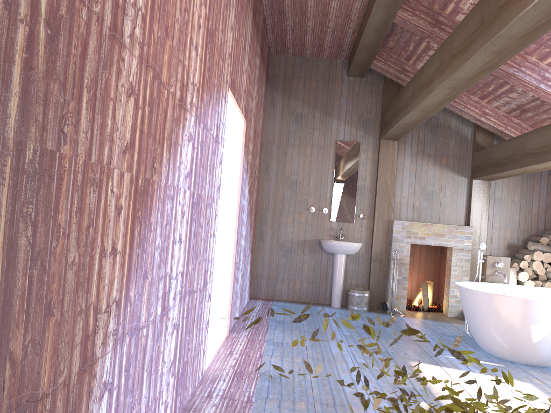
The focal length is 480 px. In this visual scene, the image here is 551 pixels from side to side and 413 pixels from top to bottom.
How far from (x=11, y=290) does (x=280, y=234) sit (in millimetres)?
6076

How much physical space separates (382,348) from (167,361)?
2841 millimetres

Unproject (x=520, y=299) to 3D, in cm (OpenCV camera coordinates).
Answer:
(219, 83, 427)

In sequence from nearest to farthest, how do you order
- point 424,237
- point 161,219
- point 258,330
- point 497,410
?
1. point 497,410
2. point 161,219
3. point 258,330
4. point 424,237

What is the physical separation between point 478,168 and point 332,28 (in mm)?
2825

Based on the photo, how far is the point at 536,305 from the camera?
425 centimetres

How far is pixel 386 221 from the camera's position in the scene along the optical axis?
6.91 meters

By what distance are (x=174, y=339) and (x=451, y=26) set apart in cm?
414

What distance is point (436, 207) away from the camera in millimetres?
6993

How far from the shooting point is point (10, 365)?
1.02 metres

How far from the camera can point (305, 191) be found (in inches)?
278

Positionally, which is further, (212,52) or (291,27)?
(291,27)

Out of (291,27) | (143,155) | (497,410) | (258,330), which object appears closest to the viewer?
(497,410)

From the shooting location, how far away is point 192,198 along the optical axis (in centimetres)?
268

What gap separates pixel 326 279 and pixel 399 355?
2595 millimetres

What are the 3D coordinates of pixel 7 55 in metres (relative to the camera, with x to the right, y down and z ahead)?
(-0.52, -0.29, 0.93)

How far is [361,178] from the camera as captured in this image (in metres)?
7.03

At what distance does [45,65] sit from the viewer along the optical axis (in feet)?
3.50

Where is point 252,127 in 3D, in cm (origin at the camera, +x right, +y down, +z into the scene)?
(-27, -91, 544)

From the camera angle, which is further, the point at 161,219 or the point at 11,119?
the point at 161,219

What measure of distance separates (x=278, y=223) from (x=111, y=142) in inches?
221

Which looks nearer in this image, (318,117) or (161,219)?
(161,219)

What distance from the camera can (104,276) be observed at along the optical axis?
151 cm
